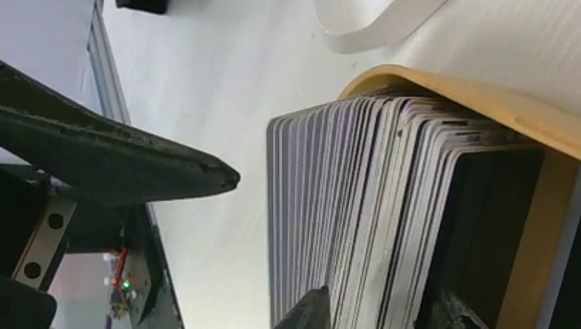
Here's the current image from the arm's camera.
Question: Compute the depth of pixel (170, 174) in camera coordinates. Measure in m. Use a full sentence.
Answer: The distance from the camera to pixel (170, 174) is 0.198 metres.

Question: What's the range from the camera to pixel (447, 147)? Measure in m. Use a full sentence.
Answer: The camera sees pixel (447, 147) at a depth of 0.134 metres.

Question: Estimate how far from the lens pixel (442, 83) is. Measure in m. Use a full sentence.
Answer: The distance between the camera and pixel (442, 83) comes out to 0.153 metres.

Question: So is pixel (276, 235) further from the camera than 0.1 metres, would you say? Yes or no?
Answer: Yes

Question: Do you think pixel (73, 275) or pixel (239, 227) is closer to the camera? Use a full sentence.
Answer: When pixel (73, 275) and pixel (239, 227) are compared by distance to the camera, the closer is pixel (239, 227).

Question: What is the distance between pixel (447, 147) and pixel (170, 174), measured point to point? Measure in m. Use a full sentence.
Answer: A string stretched from pixel (447, 147) to pixel (170, 174) would measure 0.095 metres.

